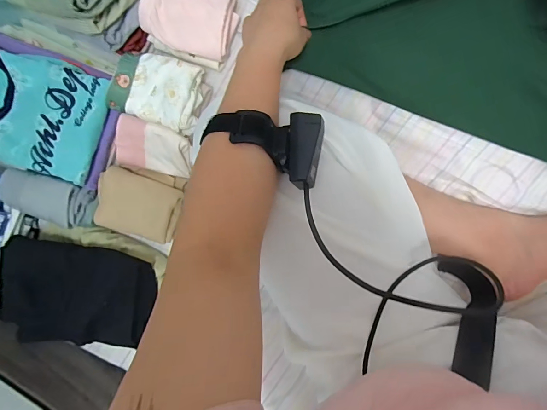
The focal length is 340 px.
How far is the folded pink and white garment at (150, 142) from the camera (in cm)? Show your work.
Edges: (113, 138), (189, 154)
True size ≈ 10.2 cm
Apparent size = √((189 − 113)² + (154 − 138)²) = 78 px
Distance = focal length × true size ÷ apparent size = 340 × 10.2 ÷ 78 = 44.5 cm
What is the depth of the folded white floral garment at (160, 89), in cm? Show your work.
Edges: (133, 77), (203, 101)
True size ≈ 9.7 cm
Apparent size = √((203 − 133)² + (101 − 77)²) = 74 px
Distance = focal length × true size ÷ apparent size = 340 × 9.7 ÷ 74 = 44.6 cm
